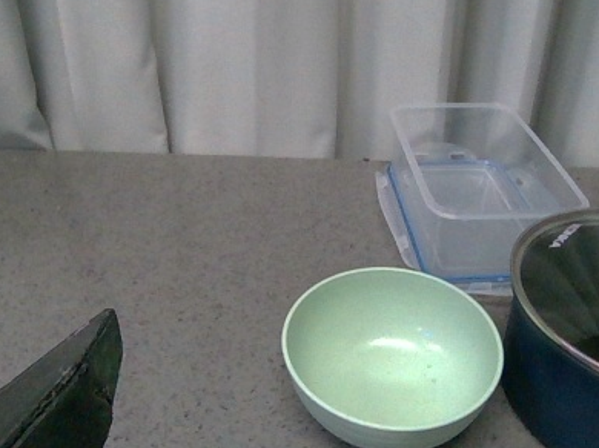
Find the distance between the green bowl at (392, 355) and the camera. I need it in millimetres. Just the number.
440
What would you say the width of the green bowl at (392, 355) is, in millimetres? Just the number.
136
